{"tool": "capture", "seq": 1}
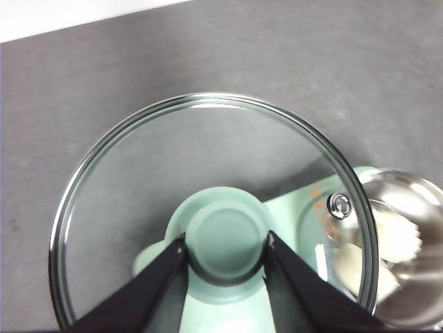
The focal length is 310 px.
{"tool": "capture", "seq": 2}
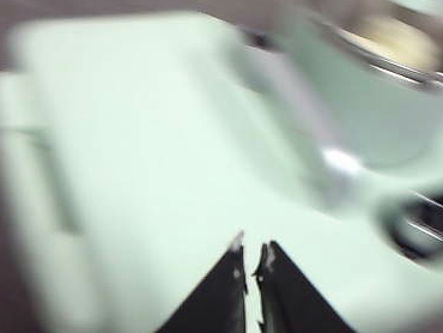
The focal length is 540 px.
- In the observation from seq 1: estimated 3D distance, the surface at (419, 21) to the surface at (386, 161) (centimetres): 30.5
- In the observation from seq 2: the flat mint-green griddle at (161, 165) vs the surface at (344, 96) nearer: flat mint-green griddle at (161, 165)
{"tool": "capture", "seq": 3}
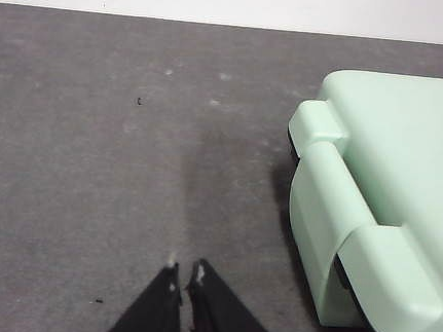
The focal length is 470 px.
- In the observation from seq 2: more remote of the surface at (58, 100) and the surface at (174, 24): surface at (174, 24)
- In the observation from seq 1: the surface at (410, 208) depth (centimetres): 35.3
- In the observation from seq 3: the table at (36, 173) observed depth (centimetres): 33.4
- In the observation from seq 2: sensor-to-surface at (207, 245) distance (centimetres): 29.2
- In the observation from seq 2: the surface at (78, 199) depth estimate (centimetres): 30.1
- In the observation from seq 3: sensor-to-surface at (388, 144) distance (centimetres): 25.9
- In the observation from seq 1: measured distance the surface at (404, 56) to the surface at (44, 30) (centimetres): 60.7
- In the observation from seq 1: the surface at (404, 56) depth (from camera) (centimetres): 56.6
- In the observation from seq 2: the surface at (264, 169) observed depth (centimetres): 33.3
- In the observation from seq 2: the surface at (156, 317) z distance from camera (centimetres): 26.3
